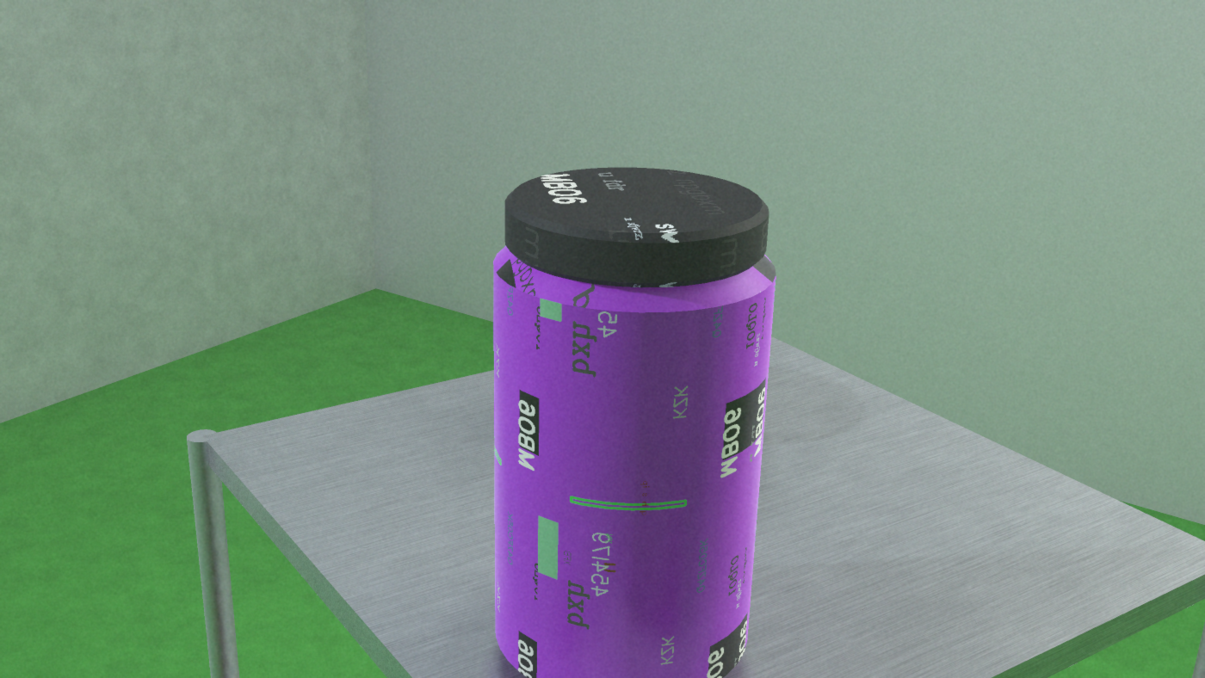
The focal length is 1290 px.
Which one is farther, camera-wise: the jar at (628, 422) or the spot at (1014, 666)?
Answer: spot at (1014, 666)
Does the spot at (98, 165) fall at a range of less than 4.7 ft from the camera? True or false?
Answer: false
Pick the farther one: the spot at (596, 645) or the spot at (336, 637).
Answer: spot at (336, 637)
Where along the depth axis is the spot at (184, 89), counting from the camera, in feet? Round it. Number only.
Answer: 12
